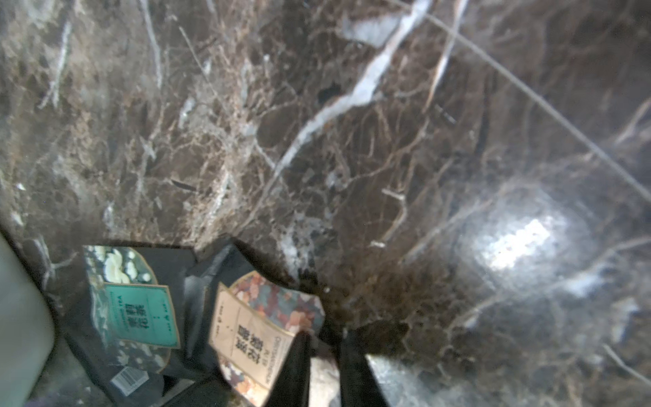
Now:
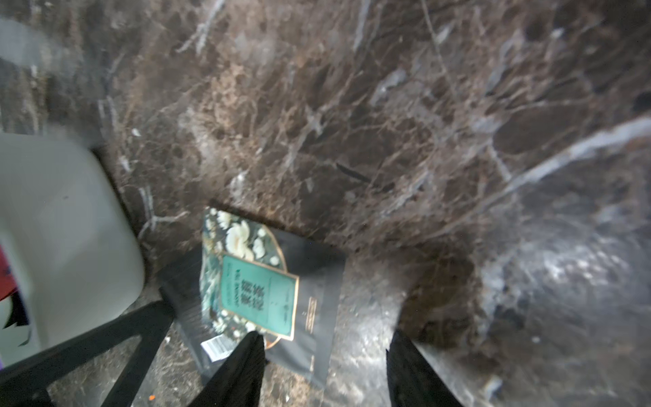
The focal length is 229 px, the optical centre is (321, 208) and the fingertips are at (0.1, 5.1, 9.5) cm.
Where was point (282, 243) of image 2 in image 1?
[149, 260]
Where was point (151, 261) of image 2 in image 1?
[58, 310]
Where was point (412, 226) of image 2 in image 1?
[231, 219]
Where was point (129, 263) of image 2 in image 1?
[34, 318]
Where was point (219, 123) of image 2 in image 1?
[84, 164]
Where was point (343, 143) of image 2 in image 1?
[171, 162]
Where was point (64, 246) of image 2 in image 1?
out of view
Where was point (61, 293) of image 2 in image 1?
out of view
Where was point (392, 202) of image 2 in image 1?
[214, 203]
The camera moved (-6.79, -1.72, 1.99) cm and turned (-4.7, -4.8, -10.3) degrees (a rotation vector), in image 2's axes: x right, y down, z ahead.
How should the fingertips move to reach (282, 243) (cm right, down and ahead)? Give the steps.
In image 1: (149, 260)
Lens distortion: small
Corrected for the turn = (149, 260) rotated by (4.7, 4.8, 10.3) degrees = (174, 211)
Shift in x = 174 - 282 = -108 px
Pixels from centre = 174 - 321 = -147 px
Depth = (focal length * move right - pixels from centre * move ahead) / shift = (229 * (-6.79) - (-147) * 1.99) / (-108) = (-1554.91 - (-292.53)) / (-108) = -1262.38 / (-108) = 11.7 cm
Right of the camera = (x - centre x) * depth / focal length = (282 - 321) * 11.7 / 229 = -2.0 cm
Down from the camera = (y - centre y) * depth / focal length = (243 - 208) * 11.7 / 229 = 1.8 cm
Offset = (right, down, depth) - fingertips = (-2.0, 1.8, 11.7) - (0.1, 5.1, 9.5) = (-2.1, -3.3, 2.2) cm
Between the fingers? no
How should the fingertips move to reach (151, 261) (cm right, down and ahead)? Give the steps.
In image 1: (58, 310)
Lens distortion: small
Corrected for the turn = (58, 310) rotated by (4.7, 4.8, 10.3) degrees = (93, 240)
Shift in x = 93 - 151 = -58 px
Pixels from centre = 93 - 321 = -228 px
Depth = (focal length * move right - pixels from centre * move ahead) / shift = (229 * (-6.79) - (-228) * 1.99) / (-58) = (-1554.91 - (-453.72)) / (-58) = -1101.19 / (-58) = 19.0 cm
Right of the camera: about -14.2 cm
Down from the camera: about 4.1 cm
Offset = (right, down, depth) - fingertips = (-14.2, 4.1, 19.0) - (0.1, 5.1, 9.5) = (-14.3, -1.0, 9.5) cm
Between the fingers? no
